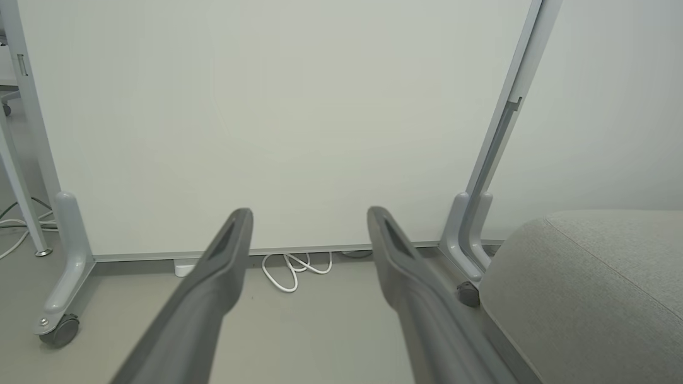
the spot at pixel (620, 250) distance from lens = 0.480 m
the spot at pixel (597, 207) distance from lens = 1.029 m
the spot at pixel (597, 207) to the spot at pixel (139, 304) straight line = 1.357 m
